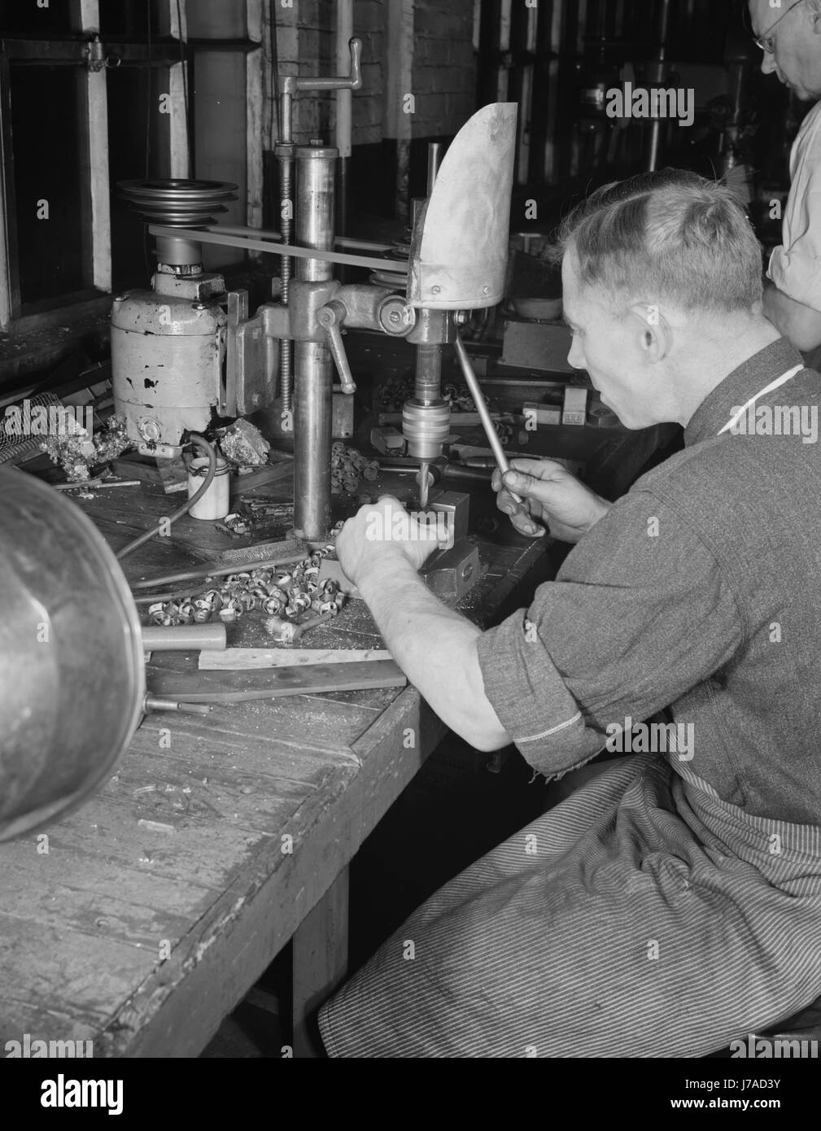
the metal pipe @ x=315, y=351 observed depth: 183 centimetres
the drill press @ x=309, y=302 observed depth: 180 centimetres
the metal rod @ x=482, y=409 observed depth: 180 centimetres
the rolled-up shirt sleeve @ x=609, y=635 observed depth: 149 centimetres
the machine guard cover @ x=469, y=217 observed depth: 171 centimetres
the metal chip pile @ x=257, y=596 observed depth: 175 centimetres
